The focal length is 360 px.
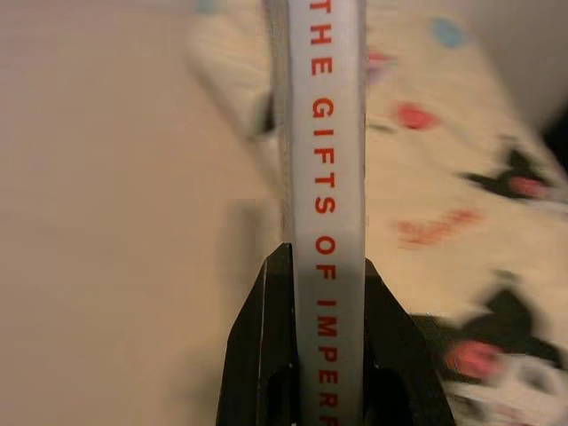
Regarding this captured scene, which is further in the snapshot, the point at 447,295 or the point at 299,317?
the point at 447,295

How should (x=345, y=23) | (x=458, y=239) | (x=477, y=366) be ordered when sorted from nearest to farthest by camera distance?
1. (x=345, y=23)
2. (x=477, y=366)
3. (x=458, y=239)

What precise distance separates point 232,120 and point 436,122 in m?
0.383

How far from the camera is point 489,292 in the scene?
0.432 meters

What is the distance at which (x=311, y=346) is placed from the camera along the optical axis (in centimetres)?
6.5

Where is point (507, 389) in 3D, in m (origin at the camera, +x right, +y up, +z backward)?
(0.225, -0.181, -0.365)

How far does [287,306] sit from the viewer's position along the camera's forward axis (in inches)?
2.93

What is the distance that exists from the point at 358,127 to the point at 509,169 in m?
0.685

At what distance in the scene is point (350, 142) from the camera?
0.063 metres

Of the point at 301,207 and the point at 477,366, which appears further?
the point at 477,366

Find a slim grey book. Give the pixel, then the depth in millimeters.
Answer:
(327, 133), 63 millimeters

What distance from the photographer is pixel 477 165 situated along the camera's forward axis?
630 mm

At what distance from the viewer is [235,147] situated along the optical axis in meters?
0.590

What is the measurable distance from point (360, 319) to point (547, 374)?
427 millimetres

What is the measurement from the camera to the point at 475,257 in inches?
18.34

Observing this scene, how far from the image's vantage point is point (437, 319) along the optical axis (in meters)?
0.400

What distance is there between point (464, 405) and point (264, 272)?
39.9 cm

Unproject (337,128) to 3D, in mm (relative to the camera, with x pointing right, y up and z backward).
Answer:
(9, 14, -63)
